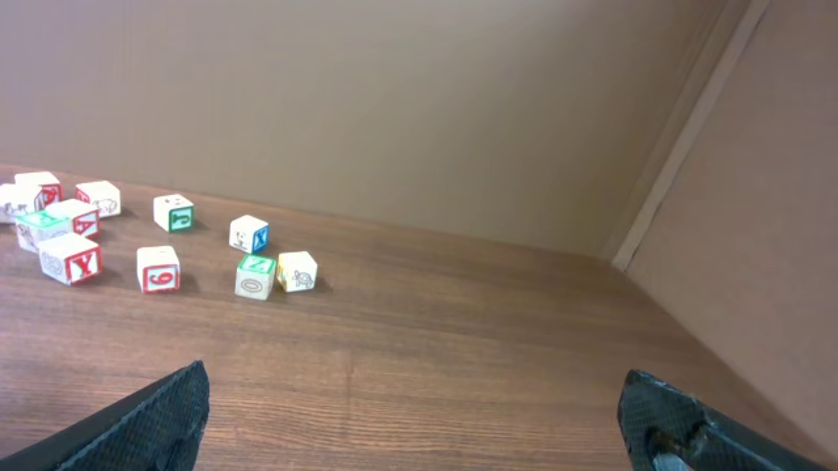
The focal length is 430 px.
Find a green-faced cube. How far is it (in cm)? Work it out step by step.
Location: (257, 267)
Edge pixels: (251, 297), (259, 257)
Size in the image = √((259 − 251)² + (297 − 257)²) = 41 px
Physical size ≈ 3.9 cm
Depth = focal length × physical size ÷ size in the image = 430 × 3.9 ÷ 41 = 40.9 cm
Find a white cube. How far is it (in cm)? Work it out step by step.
Location: (71, 253)
Edge pixels: (64, 236), (78, 282)
Size in the image = √((78 − 64)² + (282 − 236)²) = 48 px
Physical size ≈ 4.3 cm
Depth = focal length × physical size ÷ size in the image = 430 × 4.3 ÷ 48 = 38.5 cm
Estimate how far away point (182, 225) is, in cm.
48.7
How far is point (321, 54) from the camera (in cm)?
53.7
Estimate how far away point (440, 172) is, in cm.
63.2
